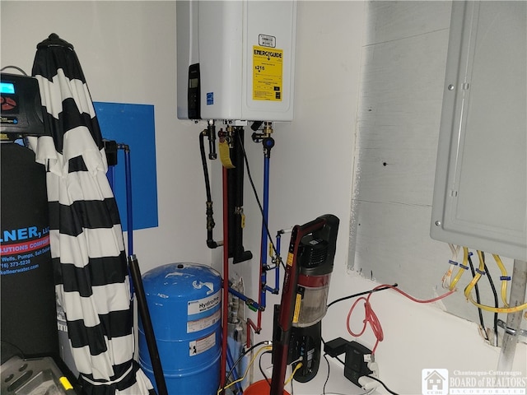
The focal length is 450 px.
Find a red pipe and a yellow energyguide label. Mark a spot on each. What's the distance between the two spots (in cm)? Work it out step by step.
Red pipe: pixel (225, 279), depth ≈ 180.4 cm
Yellow energyguide label: pixel (268, 73), depth ≈ 148.4 cm
Difference across the image ≈ 76.5 cm
Depth difference = 180.4 - 148.4 = 32.0 cm
Straight-line distance = √(difference across the image² + depth difference²) = √(76.5² + 32.0²) = 82.9 cm
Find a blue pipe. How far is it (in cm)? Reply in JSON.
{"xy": [265, 227], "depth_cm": 170.4}
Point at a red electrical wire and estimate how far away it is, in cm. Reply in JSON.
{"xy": [374, 317], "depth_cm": 140.6}
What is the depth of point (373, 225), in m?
1.396
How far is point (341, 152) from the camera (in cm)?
146.2
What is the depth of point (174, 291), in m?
1.681
